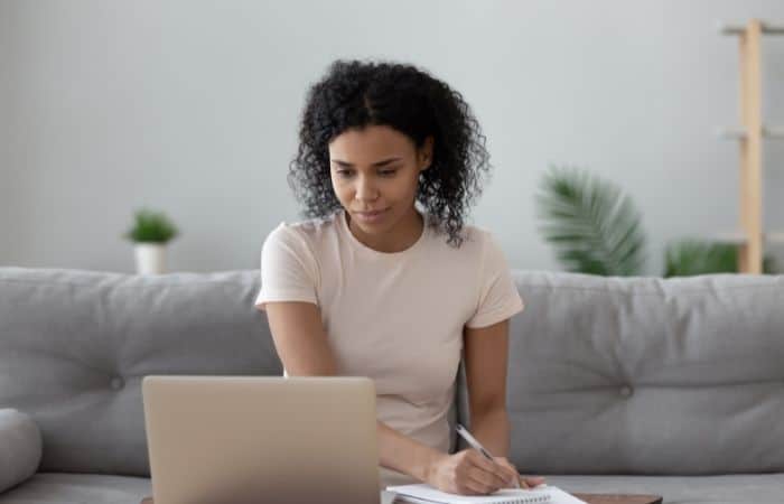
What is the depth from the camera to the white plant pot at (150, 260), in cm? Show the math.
Edges: (134, 258), (166, 258)
True size parallel to the image plane ≈ 11.6 cm
Size in pixels = 166 - 134 = 32 px
Focal length ≈ 1150 px
Depth = focal length * true size / size in pixels = 1150 * 11.6 / 32 = 416.9 cm
